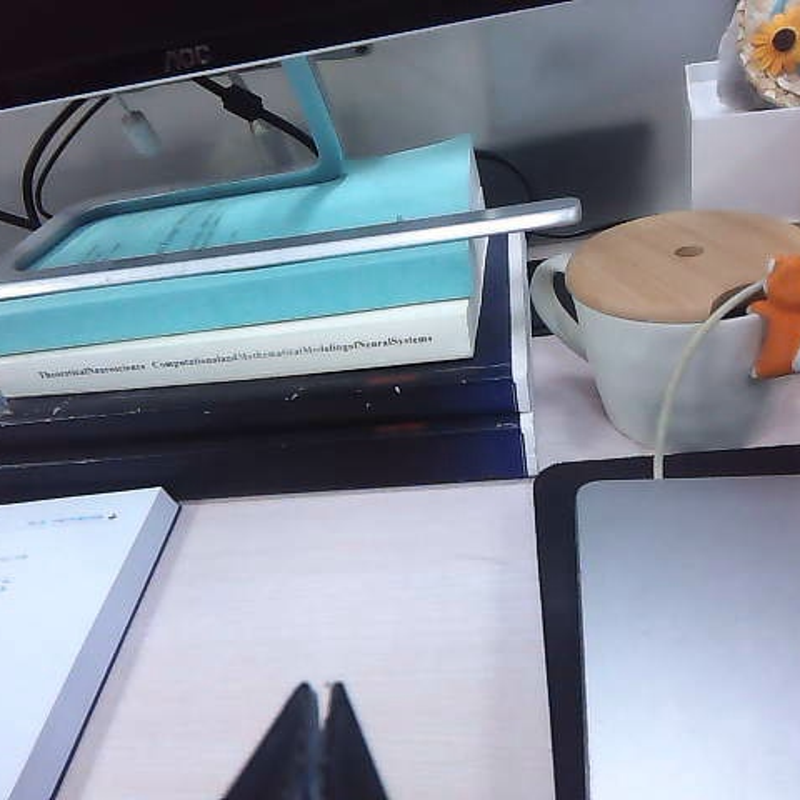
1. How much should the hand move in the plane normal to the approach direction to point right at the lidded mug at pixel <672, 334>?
right 11 centimeters, down 5 centimeters
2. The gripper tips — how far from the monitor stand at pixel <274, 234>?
approx. 33 centimeters
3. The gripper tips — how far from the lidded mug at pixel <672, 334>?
approx. 24 centimeters
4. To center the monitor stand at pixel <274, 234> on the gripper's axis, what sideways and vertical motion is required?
left 6 centimeters, down 5 centimeters
